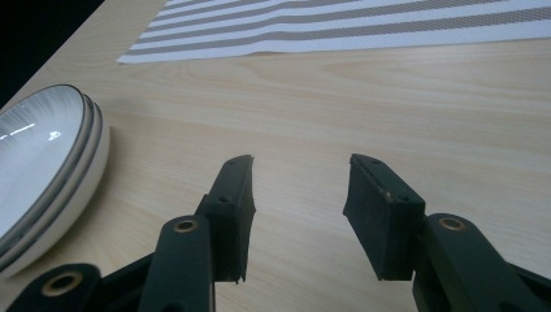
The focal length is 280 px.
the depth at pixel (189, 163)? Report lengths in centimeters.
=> It's roughly 22.0 cm from the lens.
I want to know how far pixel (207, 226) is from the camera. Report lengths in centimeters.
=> I'd say 6.7 cm.
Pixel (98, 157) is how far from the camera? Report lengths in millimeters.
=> 224 mm, roughly.
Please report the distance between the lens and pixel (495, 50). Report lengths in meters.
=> Approximately 0.168 m.
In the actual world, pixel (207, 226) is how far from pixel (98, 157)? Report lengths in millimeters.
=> Approximately 201 mm.
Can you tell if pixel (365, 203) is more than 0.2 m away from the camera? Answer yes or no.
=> no
